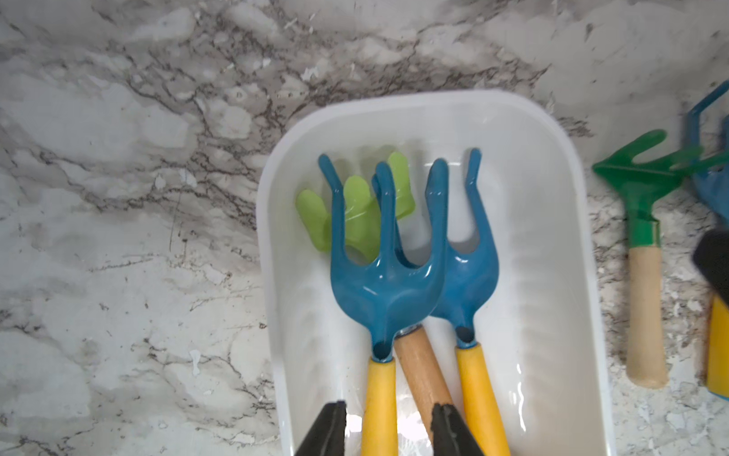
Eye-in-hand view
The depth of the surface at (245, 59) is 9 in.
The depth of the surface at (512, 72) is 9 in.
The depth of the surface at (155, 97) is 9 in.
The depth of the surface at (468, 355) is 7 in.
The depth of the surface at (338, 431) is 3 in.
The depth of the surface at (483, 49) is 9 in.
